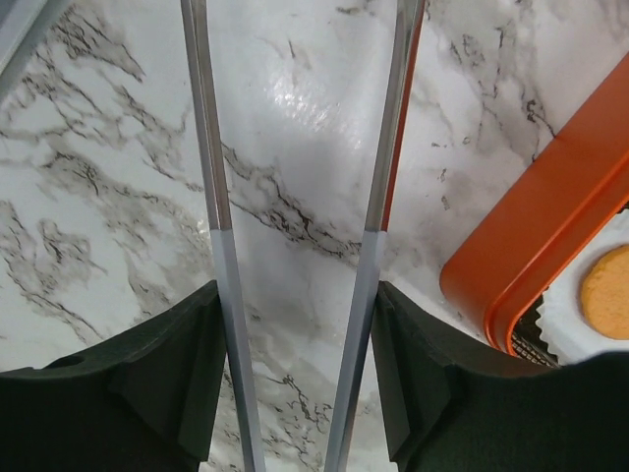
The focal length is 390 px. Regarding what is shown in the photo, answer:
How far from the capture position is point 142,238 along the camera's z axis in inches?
6.92

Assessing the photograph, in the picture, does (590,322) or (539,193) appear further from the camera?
(590,322)

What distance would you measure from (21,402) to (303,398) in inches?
6.32

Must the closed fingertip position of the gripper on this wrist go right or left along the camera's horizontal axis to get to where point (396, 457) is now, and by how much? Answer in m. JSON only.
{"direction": "right", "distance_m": 0.028}

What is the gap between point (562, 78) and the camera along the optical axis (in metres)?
0.162

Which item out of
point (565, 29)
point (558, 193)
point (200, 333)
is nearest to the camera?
point (200, 333)

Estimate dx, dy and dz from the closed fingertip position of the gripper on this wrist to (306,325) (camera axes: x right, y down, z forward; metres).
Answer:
(0.001, 0.022, 0.035)

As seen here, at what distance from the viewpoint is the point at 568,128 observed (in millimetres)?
162

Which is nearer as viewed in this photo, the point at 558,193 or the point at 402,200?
the point at 558,193

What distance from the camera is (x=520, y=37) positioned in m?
0.159

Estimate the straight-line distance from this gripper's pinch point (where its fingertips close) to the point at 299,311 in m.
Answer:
0.037

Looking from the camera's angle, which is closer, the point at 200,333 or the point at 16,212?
the point at 200,333

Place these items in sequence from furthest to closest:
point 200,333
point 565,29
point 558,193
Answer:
point 565,29
point 558,193
point 200,333

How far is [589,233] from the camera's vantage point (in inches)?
4.60

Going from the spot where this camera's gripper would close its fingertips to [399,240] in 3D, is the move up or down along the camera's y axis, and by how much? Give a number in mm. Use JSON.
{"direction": "up", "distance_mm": 19}

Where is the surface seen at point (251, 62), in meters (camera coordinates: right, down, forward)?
(-0.028, -0.075, 0.161)

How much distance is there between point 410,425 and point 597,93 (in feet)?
0.522

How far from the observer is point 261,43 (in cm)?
16.0

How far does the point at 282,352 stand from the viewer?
0.187 m

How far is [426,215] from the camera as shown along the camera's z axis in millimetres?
174

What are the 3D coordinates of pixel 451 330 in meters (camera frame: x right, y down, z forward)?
(0.033, 0.022, 0.094)

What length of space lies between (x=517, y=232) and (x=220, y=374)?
0.393ft

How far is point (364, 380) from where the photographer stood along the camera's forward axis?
0.191 m

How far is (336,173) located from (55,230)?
0.131 m

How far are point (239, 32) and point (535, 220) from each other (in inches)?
5.45

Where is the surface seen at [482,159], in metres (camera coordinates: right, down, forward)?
(0.072, -0.036, 0.169)

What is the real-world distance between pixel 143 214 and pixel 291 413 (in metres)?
0.120
